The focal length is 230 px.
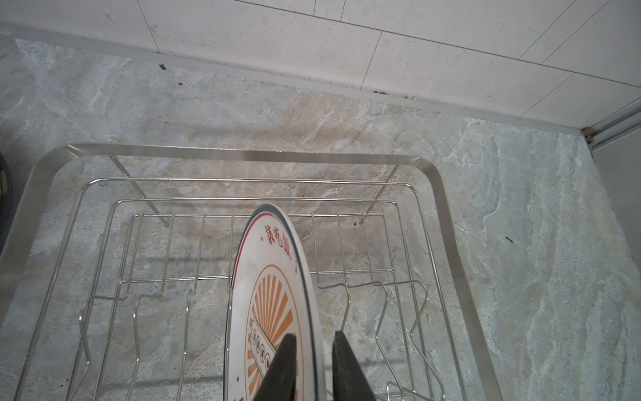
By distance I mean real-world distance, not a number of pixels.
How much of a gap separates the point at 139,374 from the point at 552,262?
0.52 meters

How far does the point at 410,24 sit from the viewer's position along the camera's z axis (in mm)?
323

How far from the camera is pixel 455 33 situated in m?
0.33

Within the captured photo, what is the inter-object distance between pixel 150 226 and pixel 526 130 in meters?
0.60

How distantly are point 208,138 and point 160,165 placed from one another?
2.63 inches

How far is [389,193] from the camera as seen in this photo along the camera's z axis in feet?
1.06

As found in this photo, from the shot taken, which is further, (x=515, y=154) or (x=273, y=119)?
(x=515, y=154)

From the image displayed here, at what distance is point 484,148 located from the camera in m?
0.39

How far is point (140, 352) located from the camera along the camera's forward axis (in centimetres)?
20.5

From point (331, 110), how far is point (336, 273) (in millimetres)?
228

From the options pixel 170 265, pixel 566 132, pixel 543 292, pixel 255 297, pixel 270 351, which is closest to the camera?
pixel 270 351

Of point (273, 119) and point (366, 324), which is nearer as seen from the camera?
point (366, 324)

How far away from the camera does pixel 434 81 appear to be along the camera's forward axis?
39.3 cm

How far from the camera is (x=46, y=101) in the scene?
0.915 ft

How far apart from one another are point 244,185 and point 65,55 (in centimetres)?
30.3

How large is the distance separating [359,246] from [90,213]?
311mm

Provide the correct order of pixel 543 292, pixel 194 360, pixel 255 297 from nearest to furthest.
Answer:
pixel 255 297, pixel 194 360, pixel 543 292

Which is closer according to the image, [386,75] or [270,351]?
[270,351]

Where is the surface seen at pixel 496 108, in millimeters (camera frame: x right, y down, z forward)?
(315, -153, 434)

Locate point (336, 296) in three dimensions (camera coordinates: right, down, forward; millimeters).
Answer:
(18, 104, 258)

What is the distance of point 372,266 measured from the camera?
0.28m

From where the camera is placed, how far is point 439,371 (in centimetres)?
24.9

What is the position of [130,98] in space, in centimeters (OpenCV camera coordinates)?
(-25.6, -12.7, 30.2)
